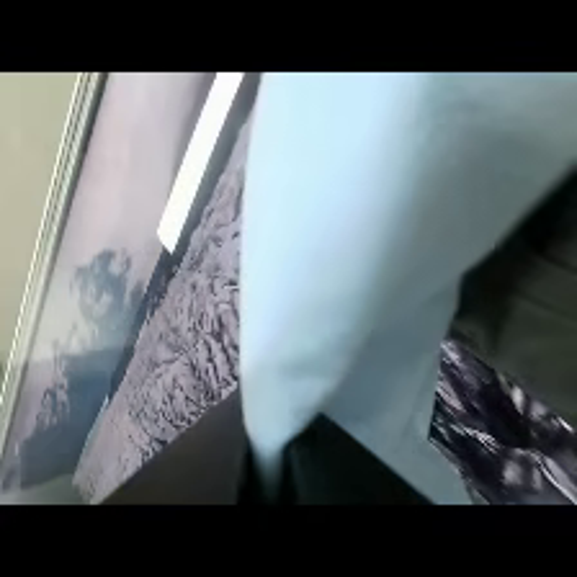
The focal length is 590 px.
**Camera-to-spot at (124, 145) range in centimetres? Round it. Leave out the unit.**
91

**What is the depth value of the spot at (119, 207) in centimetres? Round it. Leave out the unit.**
97

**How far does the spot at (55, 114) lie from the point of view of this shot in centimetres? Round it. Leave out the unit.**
92

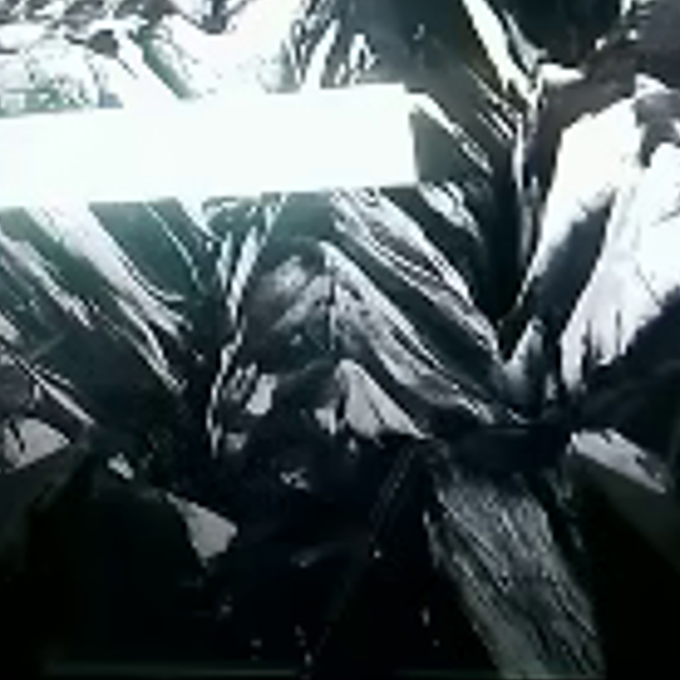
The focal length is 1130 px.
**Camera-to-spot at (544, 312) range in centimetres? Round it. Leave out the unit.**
31

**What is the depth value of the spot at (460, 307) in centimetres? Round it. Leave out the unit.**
31

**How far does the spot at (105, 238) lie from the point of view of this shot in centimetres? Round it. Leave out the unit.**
33

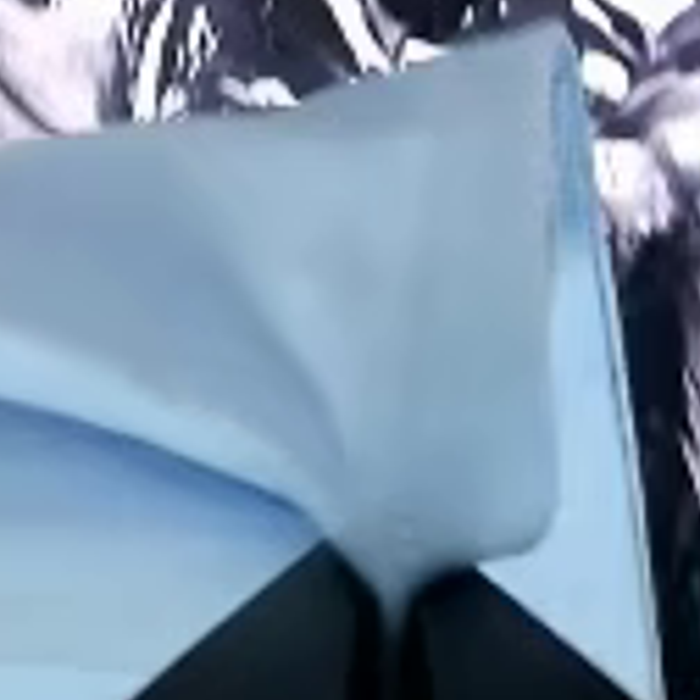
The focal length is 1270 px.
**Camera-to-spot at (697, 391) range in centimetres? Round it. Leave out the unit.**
29

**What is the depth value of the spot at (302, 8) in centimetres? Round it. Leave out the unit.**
28

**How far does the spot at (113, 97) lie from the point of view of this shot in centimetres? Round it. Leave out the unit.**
30

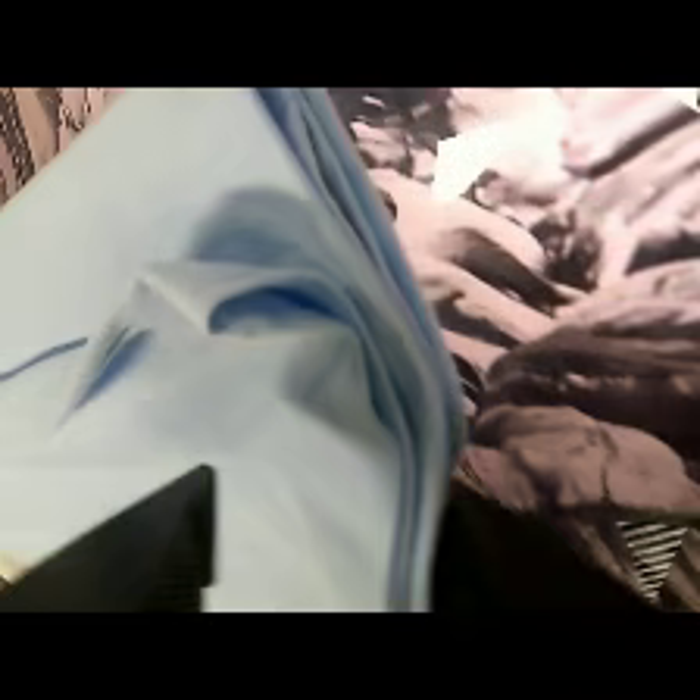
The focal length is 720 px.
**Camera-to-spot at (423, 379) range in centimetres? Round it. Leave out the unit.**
17

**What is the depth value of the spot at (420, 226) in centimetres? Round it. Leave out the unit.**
15

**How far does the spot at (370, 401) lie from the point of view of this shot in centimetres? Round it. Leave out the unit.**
18

